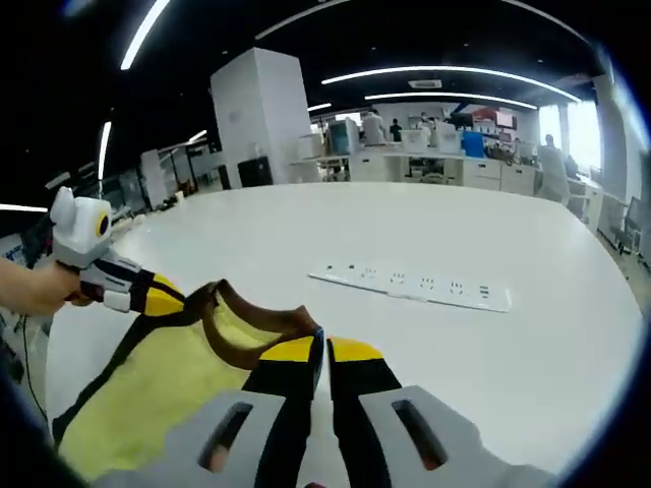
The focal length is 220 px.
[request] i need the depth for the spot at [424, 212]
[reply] 0.5 metres.
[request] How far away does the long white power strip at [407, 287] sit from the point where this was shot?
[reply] 0.3 metres.
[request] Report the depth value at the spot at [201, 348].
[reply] 0.2 metres.
